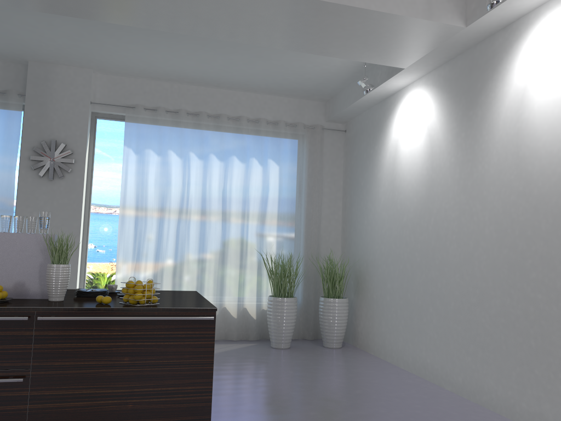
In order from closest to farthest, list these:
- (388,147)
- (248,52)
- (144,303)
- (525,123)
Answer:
(144,303), (525,123), (248,52), (388,147)

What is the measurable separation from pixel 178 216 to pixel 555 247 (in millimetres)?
4505

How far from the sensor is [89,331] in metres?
2.98

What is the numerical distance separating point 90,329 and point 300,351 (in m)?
3.59

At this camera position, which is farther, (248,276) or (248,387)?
(248,276)

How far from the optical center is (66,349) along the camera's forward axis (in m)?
2.94

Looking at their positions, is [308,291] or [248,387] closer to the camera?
[248,387]

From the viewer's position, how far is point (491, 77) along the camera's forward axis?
4.24 meters

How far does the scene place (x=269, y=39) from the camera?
14.8ft

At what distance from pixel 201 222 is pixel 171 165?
2.85 ft

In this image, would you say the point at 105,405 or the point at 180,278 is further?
the point at 180,278

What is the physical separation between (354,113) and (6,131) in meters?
4.51

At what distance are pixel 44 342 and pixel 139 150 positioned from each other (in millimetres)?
3894

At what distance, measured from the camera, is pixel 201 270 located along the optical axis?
6.57 m

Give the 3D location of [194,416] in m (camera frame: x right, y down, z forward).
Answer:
(-0.55, 1.32, 3.12)

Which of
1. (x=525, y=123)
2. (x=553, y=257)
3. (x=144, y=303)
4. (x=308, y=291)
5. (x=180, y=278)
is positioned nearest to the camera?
(x=144, y=303)

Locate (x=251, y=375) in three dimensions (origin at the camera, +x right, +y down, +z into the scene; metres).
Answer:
(-0.29, 1.64, 4.83)

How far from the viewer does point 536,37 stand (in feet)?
12.4

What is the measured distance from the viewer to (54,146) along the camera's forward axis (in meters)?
6.05

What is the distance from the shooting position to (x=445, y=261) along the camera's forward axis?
4.73 metres

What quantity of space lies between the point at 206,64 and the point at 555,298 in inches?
179

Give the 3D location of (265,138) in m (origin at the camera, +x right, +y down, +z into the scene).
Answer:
(-0.21, -1.02, 6.93)

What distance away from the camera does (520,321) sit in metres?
3.76
